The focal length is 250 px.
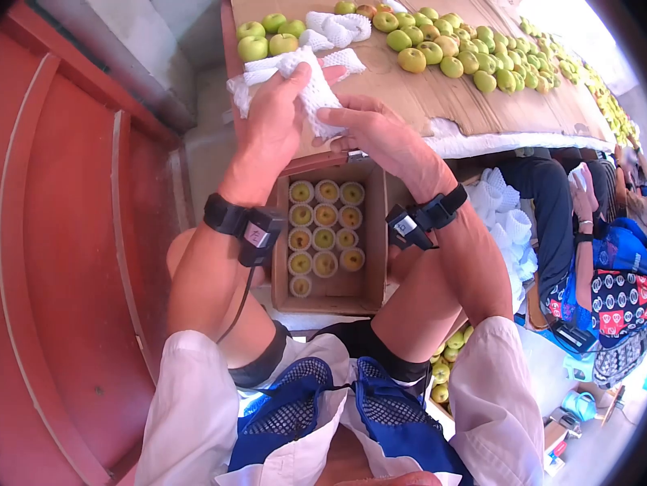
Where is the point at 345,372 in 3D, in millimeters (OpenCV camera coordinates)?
(46, 238, 417)

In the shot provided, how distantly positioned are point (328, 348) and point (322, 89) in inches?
17.69

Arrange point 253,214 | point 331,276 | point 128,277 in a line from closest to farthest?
point 253,214
point 128,277
point 331,276

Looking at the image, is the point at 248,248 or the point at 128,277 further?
the point at 128,277

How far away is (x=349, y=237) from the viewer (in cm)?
78.5

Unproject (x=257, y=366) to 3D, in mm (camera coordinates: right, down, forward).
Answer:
(-116, 225, 400)

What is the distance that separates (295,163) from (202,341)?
1.084ft

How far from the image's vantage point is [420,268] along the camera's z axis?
1.268ft

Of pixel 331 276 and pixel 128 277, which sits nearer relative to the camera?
pixel 128 277

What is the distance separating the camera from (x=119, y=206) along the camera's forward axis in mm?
416

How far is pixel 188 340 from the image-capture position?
0.25 meters

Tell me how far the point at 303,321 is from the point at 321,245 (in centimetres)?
27.3

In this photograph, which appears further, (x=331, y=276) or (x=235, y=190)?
(x=331, y=276)

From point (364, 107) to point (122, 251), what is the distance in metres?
0.53

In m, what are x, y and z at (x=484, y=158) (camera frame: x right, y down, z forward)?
(0.664, -0.343, 0.813)

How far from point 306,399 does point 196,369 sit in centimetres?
14.9

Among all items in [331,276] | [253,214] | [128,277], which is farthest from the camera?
[331,276]

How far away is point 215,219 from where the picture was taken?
24.8cm

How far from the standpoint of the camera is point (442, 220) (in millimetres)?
270

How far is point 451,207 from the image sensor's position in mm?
258

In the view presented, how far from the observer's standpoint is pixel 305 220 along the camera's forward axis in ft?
2.55

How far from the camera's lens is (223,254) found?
264mm

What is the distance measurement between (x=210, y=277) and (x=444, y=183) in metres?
0.29
